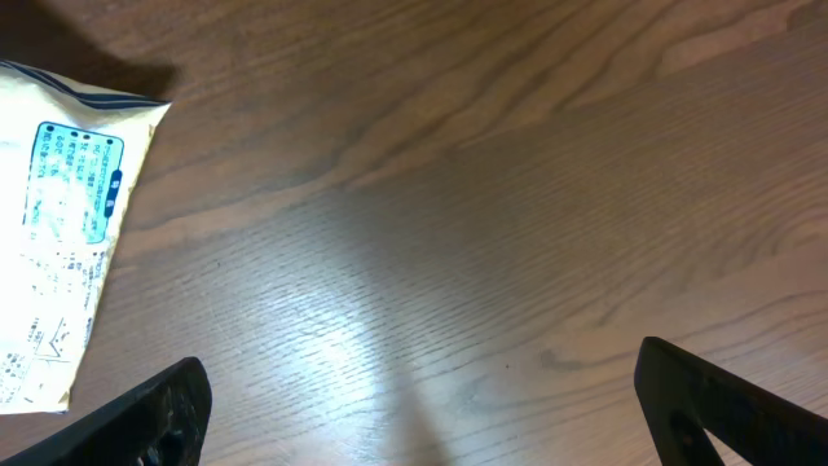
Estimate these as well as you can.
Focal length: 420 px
1. Does the TCP fall short of the white pouch at column 75, row 127 after 17 centimetres along its heading?
No.
2. What is the two-direction offset between the gripper axis and the white pouch at column 75, row 127 in cm? A rough figure will do.
16 centimetres left / 3 centimetres up.
